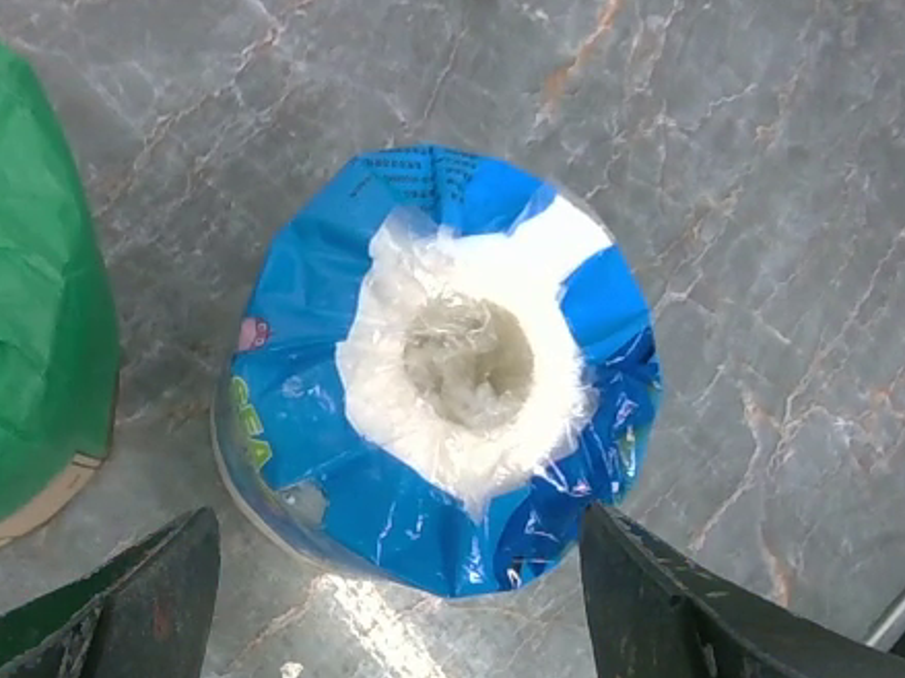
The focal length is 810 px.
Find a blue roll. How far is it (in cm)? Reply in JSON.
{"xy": [351, 491], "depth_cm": 18.3}
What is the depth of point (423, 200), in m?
0.20
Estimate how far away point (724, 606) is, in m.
0.10
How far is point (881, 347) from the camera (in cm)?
37.8
